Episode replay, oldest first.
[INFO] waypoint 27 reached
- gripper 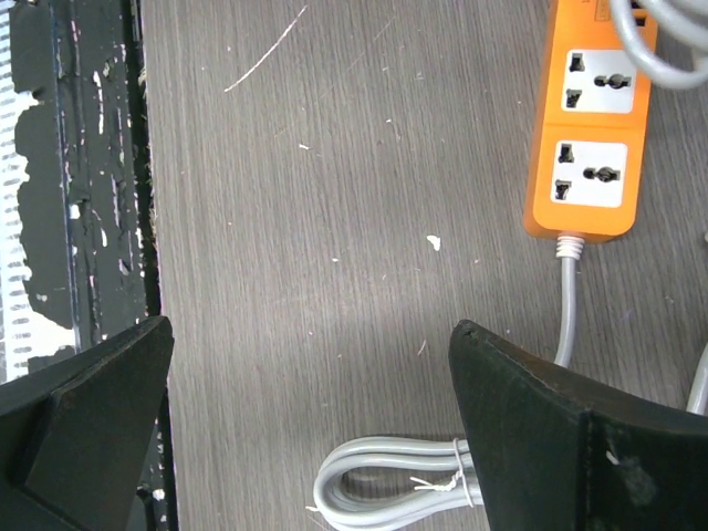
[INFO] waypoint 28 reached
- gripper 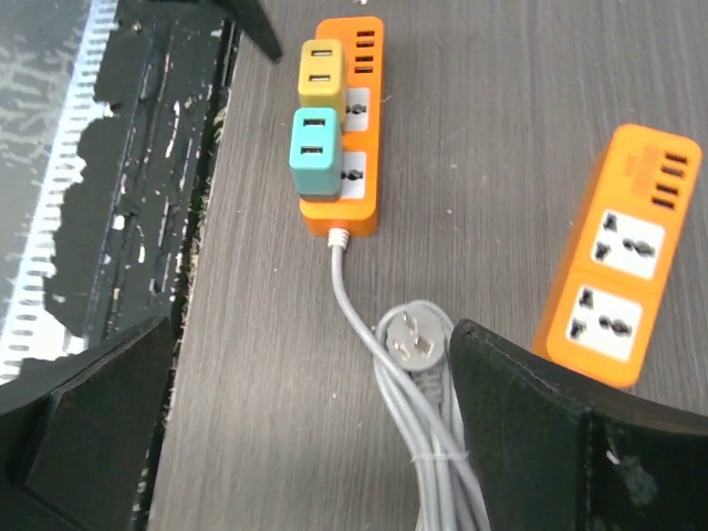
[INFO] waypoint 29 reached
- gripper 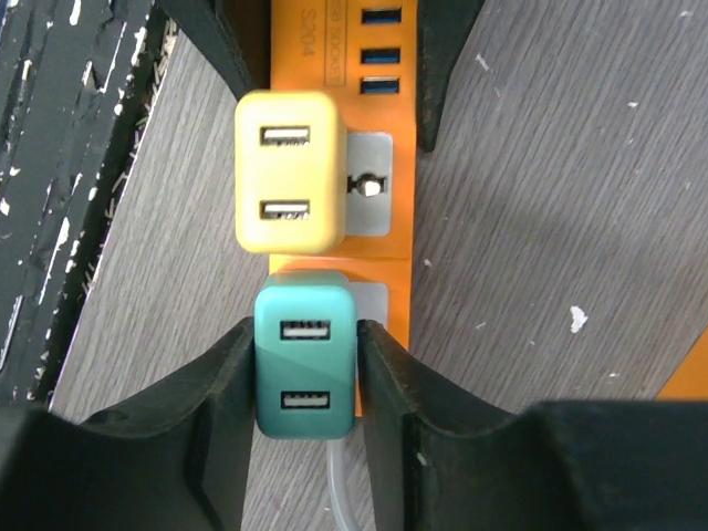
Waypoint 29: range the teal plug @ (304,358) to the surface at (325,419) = 1.7 centimeters
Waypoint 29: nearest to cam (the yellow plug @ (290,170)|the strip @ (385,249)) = the yellow plug
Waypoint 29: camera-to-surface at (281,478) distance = 20.8 centimeters
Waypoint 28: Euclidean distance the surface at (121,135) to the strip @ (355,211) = 20.8 centimeters
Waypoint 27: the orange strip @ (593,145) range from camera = 25.7 centimeters
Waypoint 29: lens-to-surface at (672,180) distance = 18.9 centimeters
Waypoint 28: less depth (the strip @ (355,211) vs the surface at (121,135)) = the strip @ (355,211)
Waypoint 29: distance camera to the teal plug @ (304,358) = 11.7 centimeters
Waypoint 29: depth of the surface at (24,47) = 18.6 centimeters
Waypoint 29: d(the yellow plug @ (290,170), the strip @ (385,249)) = 5.4 centimeters
